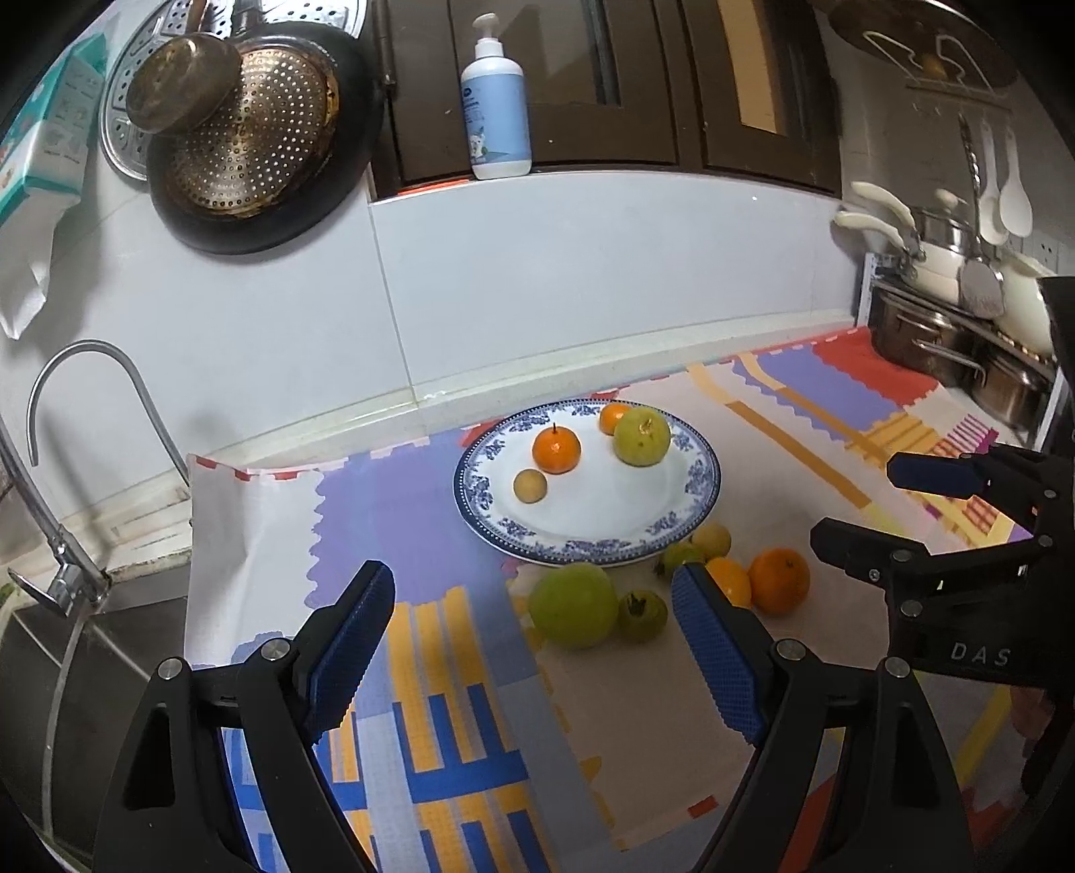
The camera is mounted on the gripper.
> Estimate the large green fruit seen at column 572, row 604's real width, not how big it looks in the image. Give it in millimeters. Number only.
46
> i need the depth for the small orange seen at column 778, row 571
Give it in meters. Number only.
0.204
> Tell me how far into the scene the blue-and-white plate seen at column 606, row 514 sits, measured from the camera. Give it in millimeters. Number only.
308
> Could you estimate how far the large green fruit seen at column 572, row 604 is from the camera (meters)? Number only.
0.202
